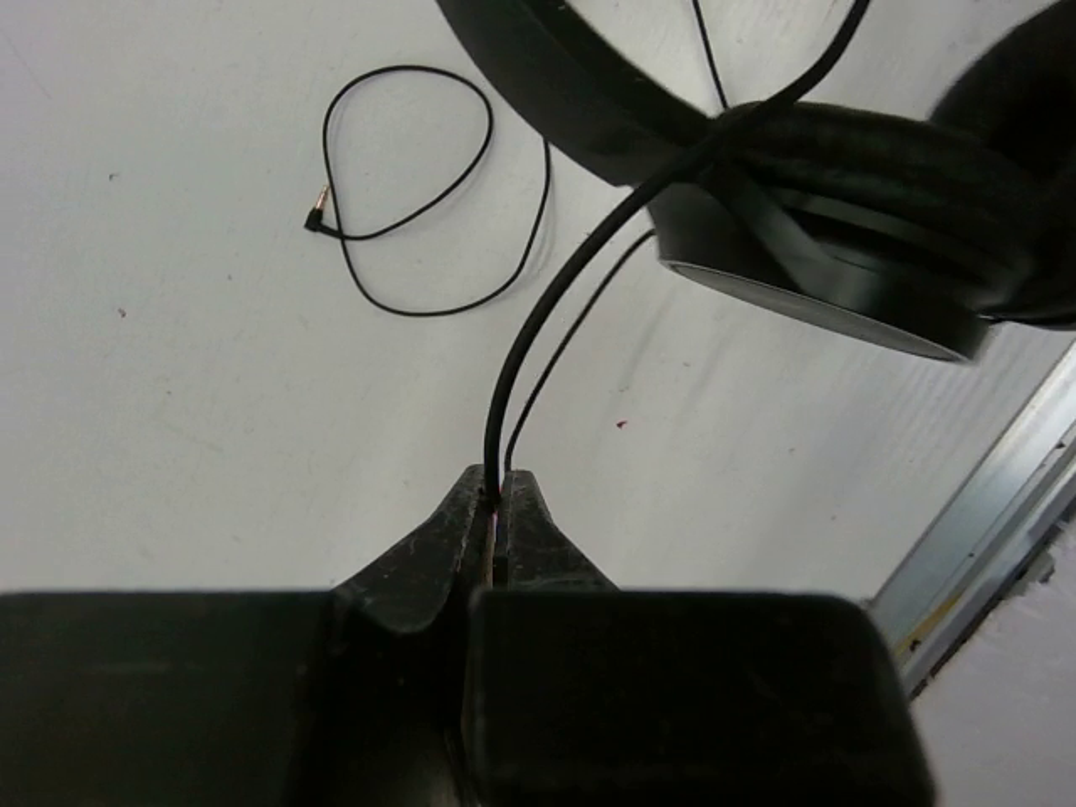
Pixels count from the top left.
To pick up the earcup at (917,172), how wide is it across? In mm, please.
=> 15
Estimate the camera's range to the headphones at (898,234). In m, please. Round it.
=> 0.11
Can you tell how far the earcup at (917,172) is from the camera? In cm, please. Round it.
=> 11
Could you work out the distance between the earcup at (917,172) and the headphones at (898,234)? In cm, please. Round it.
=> 1
